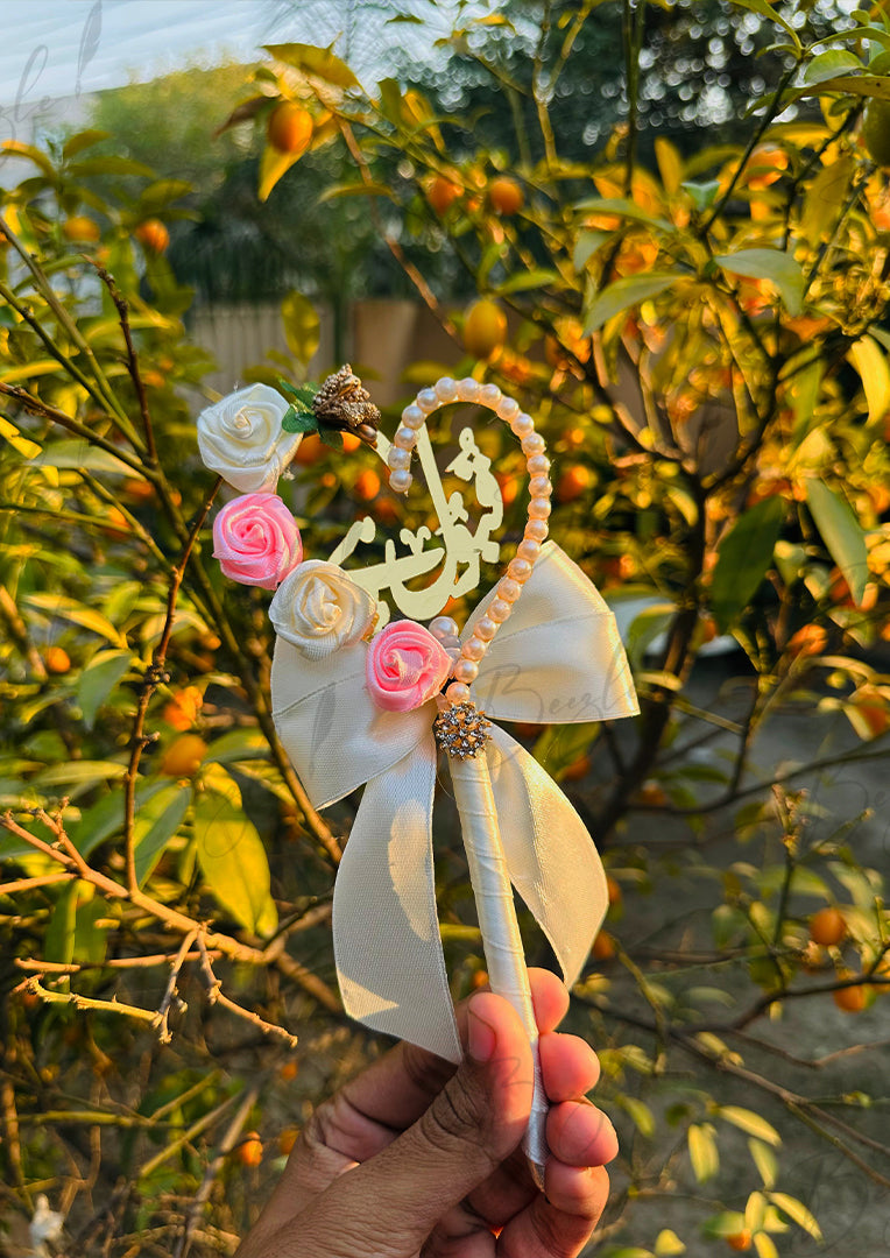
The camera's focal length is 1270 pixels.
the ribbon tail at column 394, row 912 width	2.6 cm.
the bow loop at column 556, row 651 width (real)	4.9 cm.
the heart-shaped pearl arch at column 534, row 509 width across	3.9 cm.
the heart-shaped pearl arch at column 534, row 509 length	8.2 cm.
